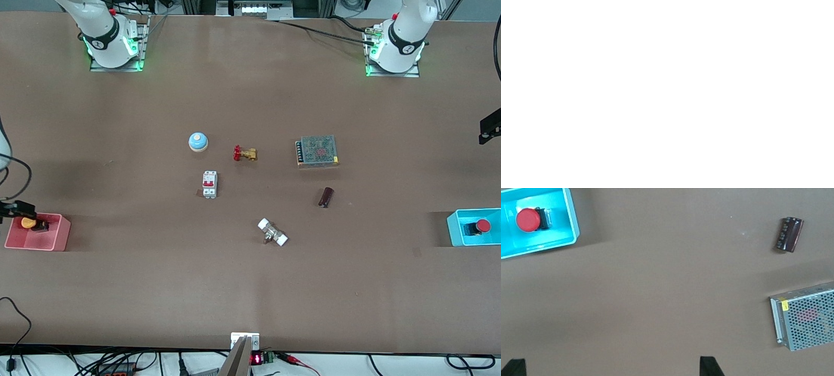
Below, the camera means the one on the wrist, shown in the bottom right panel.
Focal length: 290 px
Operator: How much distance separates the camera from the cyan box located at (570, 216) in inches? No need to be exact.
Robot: Depth: 19 inches.
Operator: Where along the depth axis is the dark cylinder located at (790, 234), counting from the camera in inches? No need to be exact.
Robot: Its depth is about 21 inches.
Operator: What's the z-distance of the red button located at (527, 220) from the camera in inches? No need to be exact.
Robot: 19 inches, roughly.
